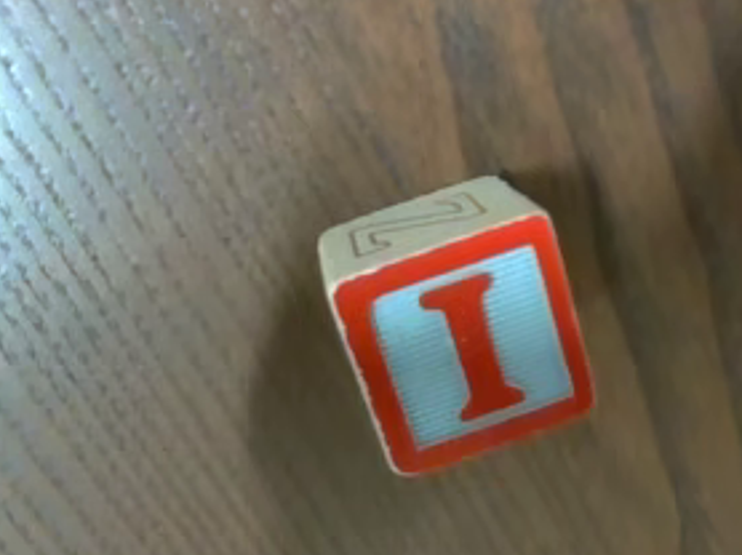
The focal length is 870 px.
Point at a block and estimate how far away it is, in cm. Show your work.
Pixel: (447, 278)
Edges: (349, 360), (566, 285)
Span in pixels = √((566 - 349)² + (360 - 285)²) = 230 px
Actual span ≈ 3.0 cm
Distance = focal length · actual span / span in pixels = 870 · 3.0 / 230 = 11.3 cm
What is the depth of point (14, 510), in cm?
14.5
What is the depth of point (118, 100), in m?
0.127
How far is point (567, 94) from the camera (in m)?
0.137
